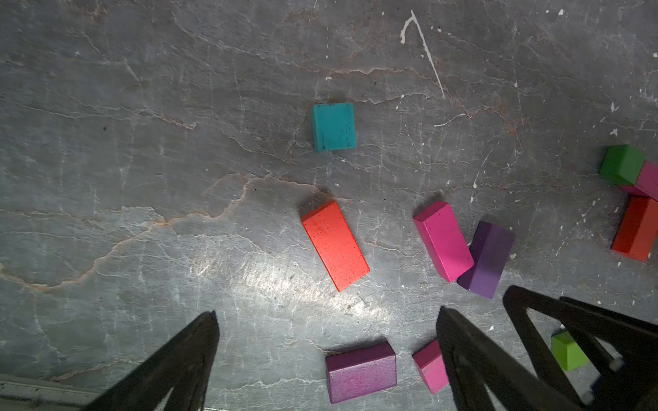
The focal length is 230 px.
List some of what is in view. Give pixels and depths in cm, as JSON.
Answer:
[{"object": "magenta rectangle", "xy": [443, 240], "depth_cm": 19.4}, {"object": "red rectangle", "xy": [334, 245], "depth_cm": 17.4}, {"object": "teal square", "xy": [333, 126], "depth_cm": 16.5}]

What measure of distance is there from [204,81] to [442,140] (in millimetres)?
191

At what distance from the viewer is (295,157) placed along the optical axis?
0.577 ft

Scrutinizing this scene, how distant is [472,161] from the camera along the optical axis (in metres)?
0.209

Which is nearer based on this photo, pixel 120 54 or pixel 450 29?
pixel 120 54

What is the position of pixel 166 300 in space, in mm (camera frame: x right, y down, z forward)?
(-117, 70, 167)

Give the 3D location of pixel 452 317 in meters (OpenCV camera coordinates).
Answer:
(0.047, 0.043, 0.088)

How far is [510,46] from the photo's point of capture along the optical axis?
20.5cm

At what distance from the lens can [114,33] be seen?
0.145 meters

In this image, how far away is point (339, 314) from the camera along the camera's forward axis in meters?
0.196

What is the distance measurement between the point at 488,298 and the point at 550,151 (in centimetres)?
14.8

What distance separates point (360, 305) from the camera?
20.0 cm

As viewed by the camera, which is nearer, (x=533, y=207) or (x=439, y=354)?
(x=439, y=354)

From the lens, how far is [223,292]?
17.5 cm

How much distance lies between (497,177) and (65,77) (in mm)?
334

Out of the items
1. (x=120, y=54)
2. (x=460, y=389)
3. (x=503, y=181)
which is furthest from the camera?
(x=503, y=181)

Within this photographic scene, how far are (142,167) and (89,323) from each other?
0.351 ft

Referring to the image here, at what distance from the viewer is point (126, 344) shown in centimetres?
16.4
